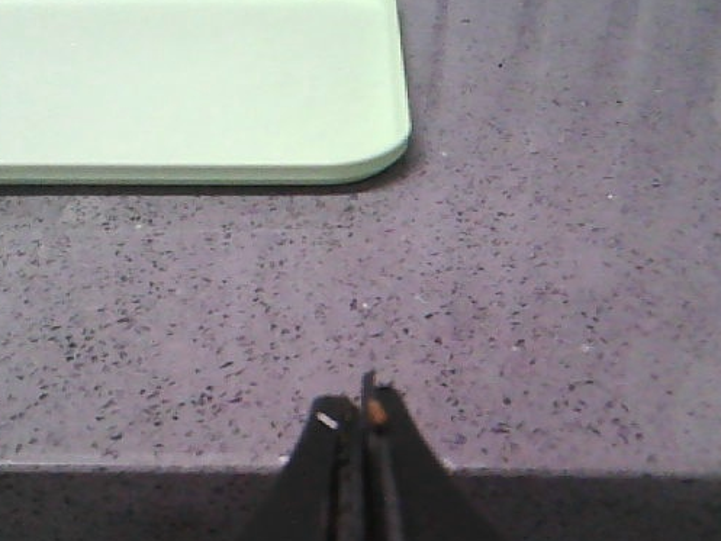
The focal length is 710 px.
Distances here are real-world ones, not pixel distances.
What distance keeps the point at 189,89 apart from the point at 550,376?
243 millimetres

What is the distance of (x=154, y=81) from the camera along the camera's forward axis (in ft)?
1.19

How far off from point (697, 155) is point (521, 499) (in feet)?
0.62

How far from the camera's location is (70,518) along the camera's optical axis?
0.18 meters

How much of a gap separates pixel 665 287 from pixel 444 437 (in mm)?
96

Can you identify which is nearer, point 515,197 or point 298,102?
point 515,197

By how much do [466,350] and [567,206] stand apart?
9.1 cm

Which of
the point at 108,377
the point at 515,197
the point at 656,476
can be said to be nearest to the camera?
the point at 656,476

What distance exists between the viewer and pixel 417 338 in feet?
0.69

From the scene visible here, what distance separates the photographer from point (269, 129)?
31.9cm

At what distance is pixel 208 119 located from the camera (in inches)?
12.91

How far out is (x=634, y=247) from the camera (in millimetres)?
246

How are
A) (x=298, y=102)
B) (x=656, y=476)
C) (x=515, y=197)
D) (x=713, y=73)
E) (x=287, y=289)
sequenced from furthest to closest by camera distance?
(x=713, y=73) → (x=298, y=102) → (x=515, y=197) → (x=287, y=289) → (x=656, y=476)

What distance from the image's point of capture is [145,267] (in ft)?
0.78

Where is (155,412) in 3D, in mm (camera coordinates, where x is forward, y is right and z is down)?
(186, -53, 37)

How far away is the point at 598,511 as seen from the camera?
0.581ft

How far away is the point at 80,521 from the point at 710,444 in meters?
0.16

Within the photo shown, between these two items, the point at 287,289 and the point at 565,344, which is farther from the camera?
the point at 287,289

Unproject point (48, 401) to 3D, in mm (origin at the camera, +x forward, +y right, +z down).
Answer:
(190, -83, 35)

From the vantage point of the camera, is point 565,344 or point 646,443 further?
point 565,344

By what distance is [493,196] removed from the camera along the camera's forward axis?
10.81 inches

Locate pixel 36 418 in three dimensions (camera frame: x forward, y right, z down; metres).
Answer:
(0.185, -0.083, 0.038)

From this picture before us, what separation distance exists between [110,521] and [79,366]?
4.4cm
